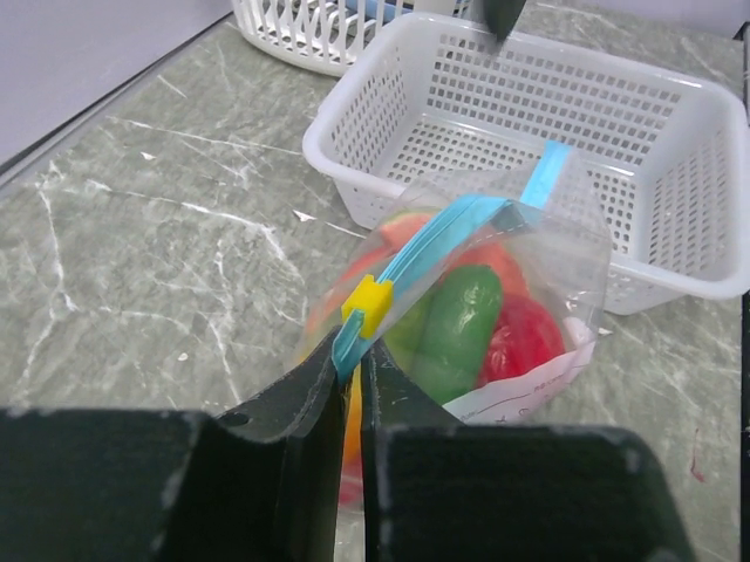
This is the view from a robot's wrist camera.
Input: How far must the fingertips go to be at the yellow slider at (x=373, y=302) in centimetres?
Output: 2.2
